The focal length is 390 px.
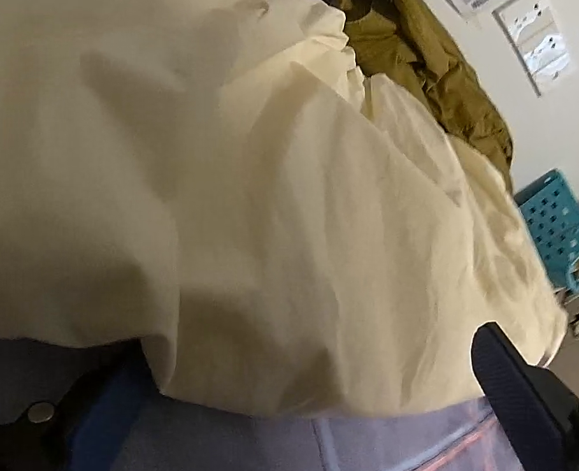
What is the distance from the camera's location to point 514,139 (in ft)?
2.330

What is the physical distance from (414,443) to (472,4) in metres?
0.527

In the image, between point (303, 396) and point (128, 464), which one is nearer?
point (128, 464)

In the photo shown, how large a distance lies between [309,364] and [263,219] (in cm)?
5.0

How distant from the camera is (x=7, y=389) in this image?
8.3 cm

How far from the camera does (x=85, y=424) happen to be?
0.069 m

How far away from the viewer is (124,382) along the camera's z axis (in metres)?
0.090

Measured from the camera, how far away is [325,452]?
15.1 cm

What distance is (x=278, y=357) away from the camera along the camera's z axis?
0.118 meters

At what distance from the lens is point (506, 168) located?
1.657 ft

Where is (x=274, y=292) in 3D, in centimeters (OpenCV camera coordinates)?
(-0.5, 1.7, 11.9)

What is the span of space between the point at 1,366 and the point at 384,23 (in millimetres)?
416

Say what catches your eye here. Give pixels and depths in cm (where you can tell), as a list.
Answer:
- olive-brown garment (417, 63): 39.7 cm
- blue perforated crate (557, 229): 81.2 cm
- large cream cloth (137, 178)

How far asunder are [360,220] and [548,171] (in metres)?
0.955

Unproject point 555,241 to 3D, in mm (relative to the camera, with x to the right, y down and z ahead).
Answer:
(659, 22, 814)

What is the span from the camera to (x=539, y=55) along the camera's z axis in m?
0.503

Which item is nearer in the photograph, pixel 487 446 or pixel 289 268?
pixel 289 268

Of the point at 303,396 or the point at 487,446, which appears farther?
the point at 487,446
